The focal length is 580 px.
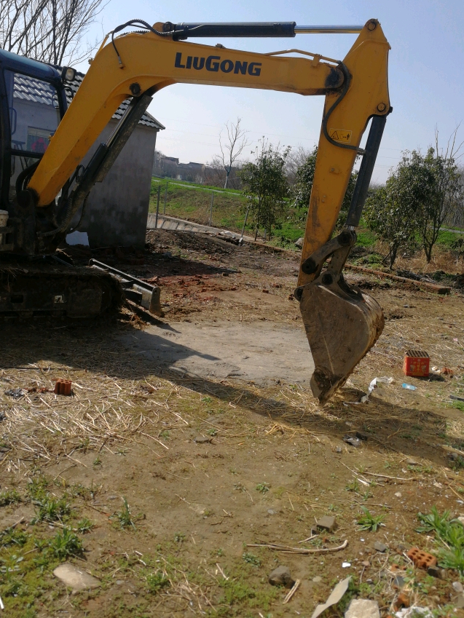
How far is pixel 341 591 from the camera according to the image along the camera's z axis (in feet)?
9.86

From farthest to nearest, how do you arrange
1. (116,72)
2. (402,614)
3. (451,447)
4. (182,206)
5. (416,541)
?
1. (182,206)
2. (116,72)
3. (451,447)
4. (416,541)
5. (402,614)

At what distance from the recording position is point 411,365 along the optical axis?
701cm

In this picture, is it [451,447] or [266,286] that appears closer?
[451,447]

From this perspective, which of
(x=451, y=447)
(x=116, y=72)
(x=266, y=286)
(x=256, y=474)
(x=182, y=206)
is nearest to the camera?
(x=256, y=474)

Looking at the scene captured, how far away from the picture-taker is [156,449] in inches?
174

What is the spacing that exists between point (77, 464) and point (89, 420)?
28.6 inches

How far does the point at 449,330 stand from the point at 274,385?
5.16 metres

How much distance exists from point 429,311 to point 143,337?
6597mm

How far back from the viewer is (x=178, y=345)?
23.7 ft

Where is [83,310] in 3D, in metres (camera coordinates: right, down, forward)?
(-1.89, 0.02, 7.44)

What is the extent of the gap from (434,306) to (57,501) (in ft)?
34.1

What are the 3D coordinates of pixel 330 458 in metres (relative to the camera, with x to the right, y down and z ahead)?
(0.76, 1.16, 4.56)

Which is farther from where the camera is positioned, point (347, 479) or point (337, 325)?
point (337, 325)

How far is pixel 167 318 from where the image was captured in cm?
857

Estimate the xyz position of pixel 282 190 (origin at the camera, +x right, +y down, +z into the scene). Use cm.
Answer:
(186, -439, 2149)

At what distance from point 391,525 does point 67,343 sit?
14.3 ft

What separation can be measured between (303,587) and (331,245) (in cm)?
301

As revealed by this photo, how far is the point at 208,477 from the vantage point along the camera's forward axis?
4.11 metres

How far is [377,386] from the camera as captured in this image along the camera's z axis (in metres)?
6.46

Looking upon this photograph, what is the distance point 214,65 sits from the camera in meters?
5.58

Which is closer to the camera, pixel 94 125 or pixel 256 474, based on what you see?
pixel 256 474

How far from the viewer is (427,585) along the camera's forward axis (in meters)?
3.08
